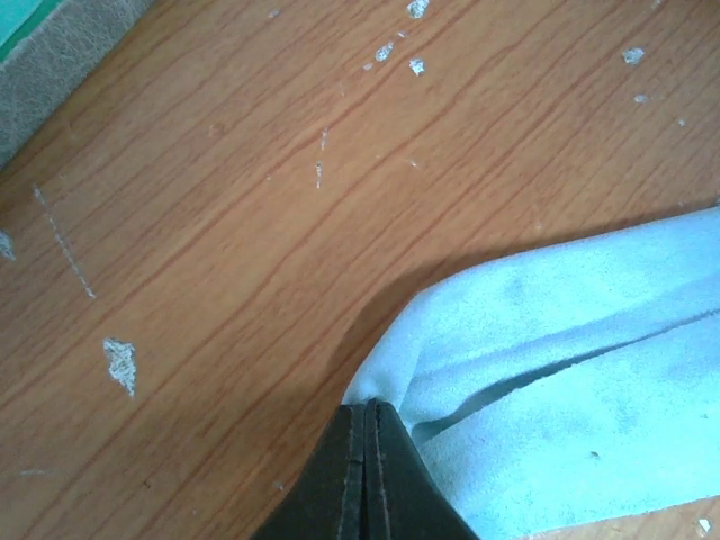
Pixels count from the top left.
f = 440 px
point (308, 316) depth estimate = 10.2 cm
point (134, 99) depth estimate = 10.5 cm
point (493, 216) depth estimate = 10.9 cm
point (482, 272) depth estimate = 10.0 cm
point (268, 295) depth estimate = 10.2 cm
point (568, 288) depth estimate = 10.2 cm
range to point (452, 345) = 9.9 cm
